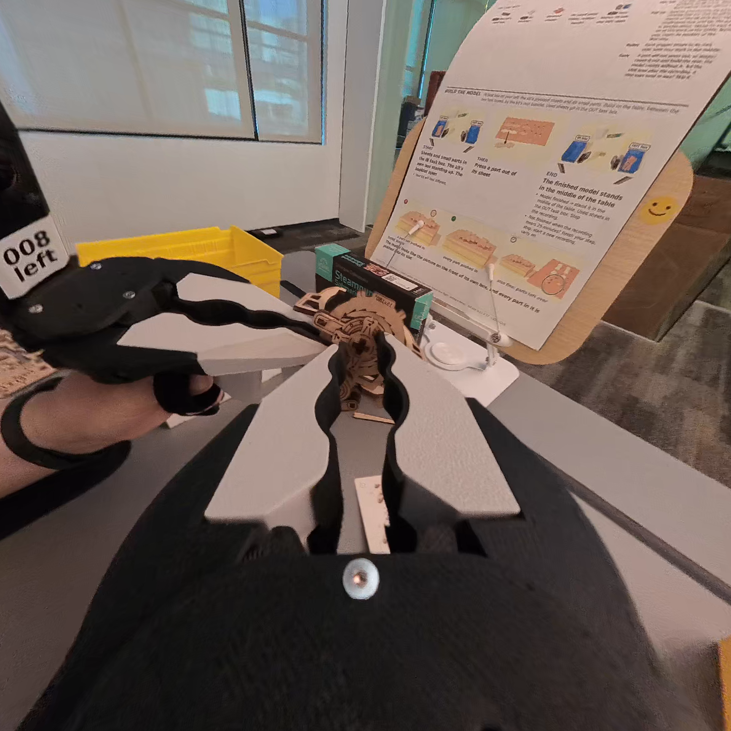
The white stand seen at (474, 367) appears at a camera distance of 53.9 cm.
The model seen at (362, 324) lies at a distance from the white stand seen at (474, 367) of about 43.6 cm.
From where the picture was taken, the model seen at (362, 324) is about 14.9 cm away.
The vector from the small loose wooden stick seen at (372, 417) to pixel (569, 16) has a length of 50.7 cm.
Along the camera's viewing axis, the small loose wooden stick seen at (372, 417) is 43.2 cm out.
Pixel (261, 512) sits 6.4 cm from the camera.
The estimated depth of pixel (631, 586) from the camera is 30.5 cm.
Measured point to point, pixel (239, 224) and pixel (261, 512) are 331.0 cm apart.
